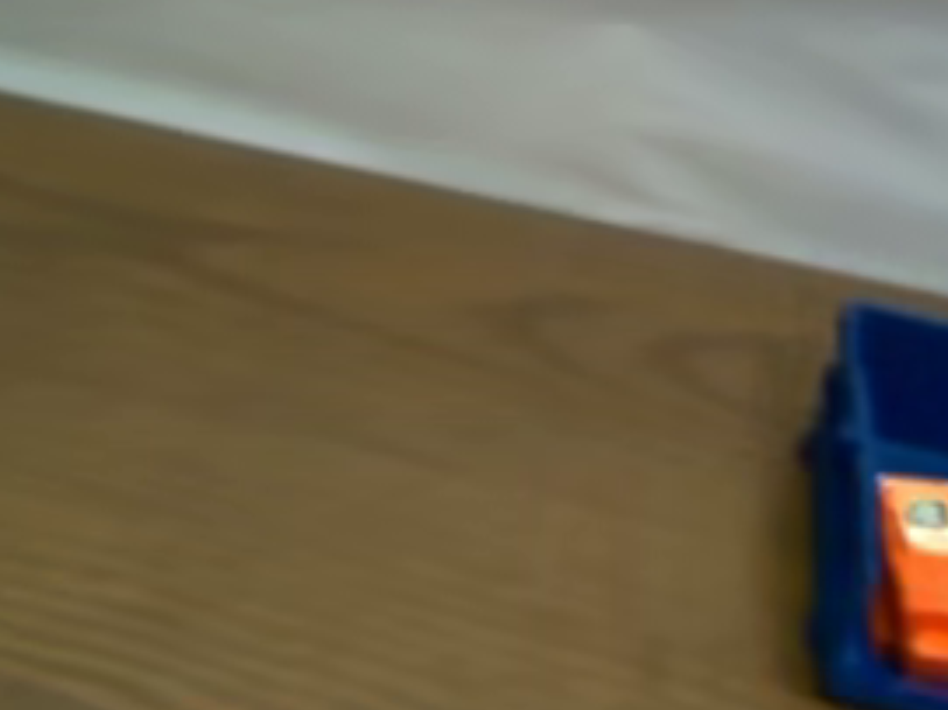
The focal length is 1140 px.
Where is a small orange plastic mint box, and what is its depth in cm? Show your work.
Position in the image: (932, 620)
Endpoints: (937, 480), (937, 680)
Apparent size = 680 - 480 = 200 px
Physical size ≈ 8.1 cm
Distance = focal length * physical size / apparent size = 1140 * 8.1 / 200 = 46.2 cm
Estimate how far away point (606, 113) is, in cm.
63.6
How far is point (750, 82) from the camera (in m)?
0.61
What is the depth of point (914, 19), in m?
0.57
